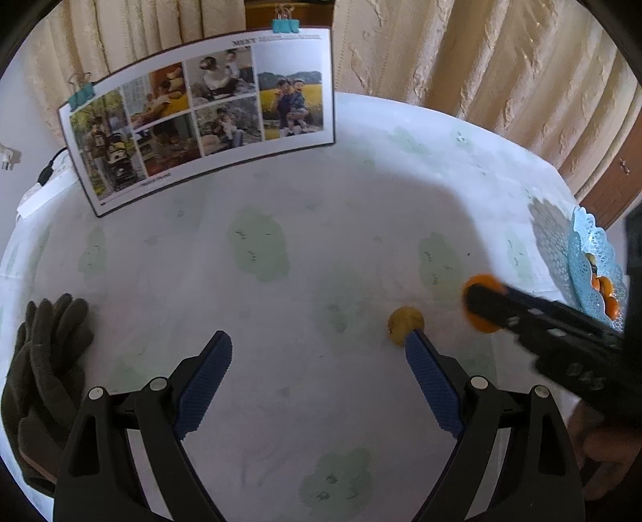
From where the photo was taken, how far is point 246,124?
211 mm

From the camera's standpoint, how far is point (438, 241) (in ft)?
0.68

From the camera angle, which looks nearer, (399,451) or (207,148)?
(399,451)

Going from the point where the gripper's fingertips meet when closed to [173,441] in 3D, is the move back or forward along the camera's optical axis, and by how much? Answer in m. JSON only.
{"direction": "back", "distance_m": 0.086}

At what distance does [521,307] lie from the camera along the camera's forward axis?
98 mm

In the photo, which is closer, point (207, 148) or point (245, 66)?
point (245, 66)

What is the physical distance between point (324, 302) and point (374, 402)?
0.08m

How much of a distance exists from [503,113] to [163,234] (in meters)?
0.76

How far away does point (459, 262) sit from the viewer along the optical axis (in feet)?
0.65

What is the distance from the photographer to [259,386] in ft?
0.47

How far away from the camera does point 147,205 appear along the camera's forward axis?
20.5 cm

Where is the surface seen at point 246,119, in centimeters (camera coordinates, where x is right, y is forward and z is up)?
(-7.1, 20.7, 14.5)

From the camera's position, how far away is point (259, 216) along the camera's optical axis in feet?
0.67

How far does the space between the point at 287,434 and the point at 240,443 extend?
0.105 feet

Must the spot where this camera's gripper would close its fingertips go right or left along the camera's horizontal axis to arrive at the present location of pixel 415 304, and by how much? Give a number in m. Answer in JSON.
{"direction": "right", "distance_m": 0.075}

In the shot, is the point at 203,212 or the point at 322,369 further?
the point at 203,212

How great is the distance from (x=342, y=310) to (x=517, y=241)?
234 mm

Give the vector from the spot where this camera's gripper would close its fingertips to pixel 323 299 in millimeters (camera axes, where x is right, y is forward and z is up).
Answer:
(4, 43, 10)

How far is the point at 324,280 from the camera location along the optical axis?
0.18 meters

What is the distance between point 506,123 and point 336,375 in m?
0.72

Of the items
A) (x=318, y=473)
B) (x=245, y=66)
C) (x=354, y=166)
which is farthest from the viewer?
(x=354, y=166)

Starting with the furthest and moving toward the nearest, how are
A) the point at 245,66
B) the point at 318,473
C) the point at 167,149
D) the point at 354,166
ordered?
the point at 354,166 > the point at 167,149 > the point at 245,66 > the point at 318,473

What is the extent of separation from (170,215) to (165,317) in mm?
101

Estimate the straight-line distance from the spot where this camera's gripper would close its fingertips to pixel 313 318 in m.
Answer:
0.04

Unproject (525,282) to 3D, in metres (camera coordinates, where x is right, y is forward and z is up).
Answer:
(0.224, 0.195, -0.019)

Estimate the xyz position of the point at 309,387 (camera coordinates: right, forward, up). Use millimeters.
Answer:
(-5, 144, -78)

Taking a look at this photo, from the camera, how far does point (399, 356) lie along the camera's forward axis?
15.7 cm
